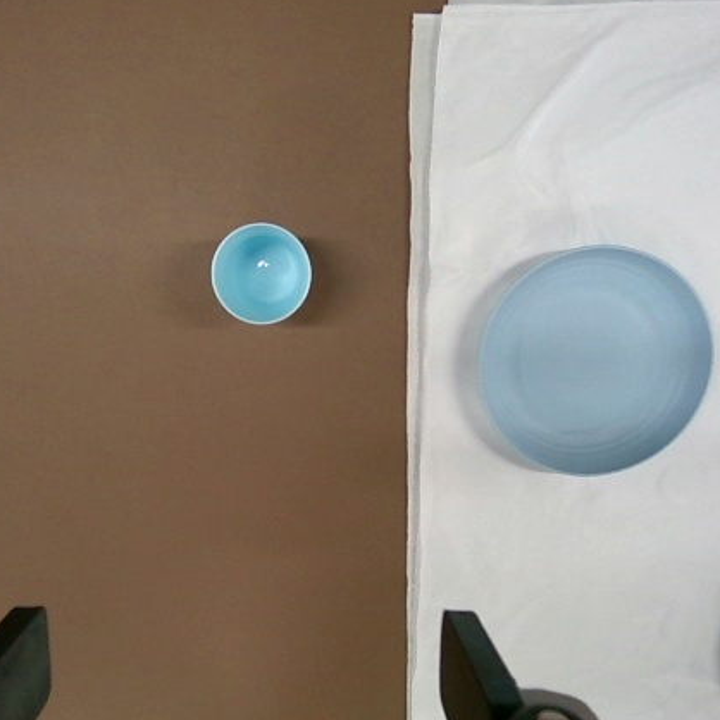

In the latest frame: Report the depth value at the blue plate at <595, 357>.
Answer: approx. 58 centimeters
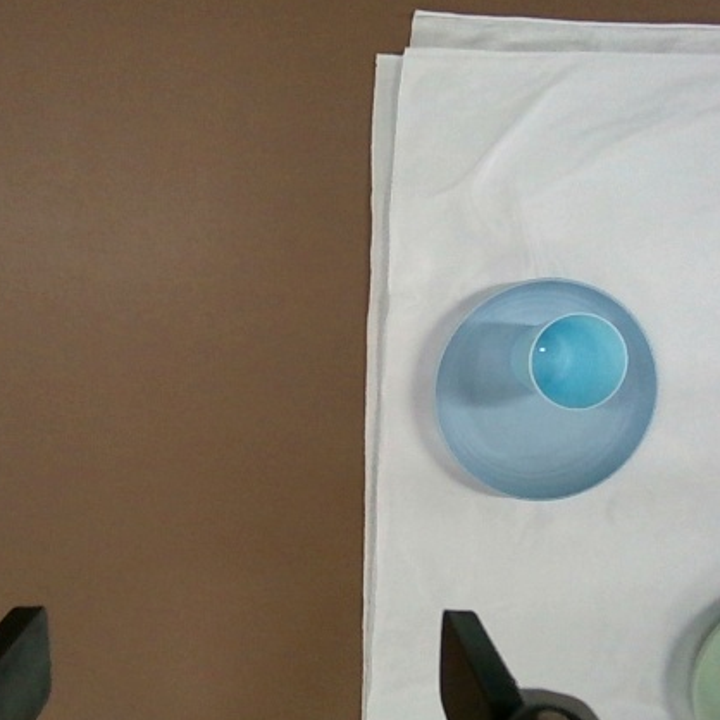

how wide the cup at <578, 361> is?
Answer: approx. 10 centimeters
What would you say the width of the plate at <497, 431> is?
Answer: approx. 20 centimeters
